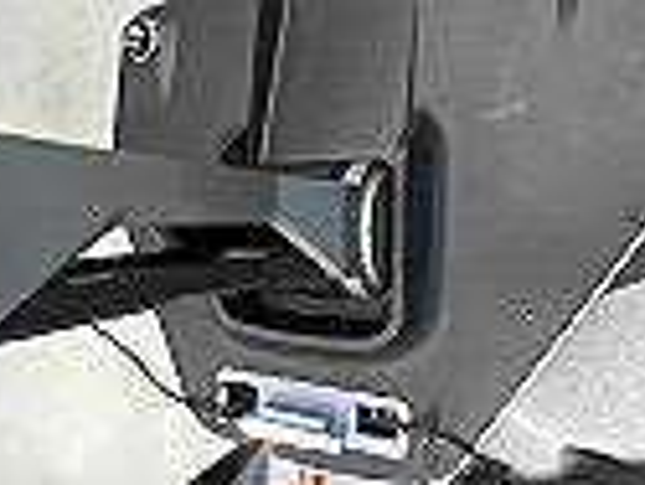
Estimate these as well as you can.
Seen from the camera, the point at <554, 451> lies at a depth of 63.8 cm.
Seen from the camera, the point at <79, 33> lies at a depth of 107.5 cm.
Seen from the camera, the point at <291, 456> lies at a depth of 47.5 cm.
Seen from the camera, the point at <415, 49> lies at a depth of 44.0 cm.
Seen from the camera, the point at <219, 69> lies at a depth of 56.2 cm.
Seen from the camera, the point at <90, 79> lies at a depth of 107.3 cm.
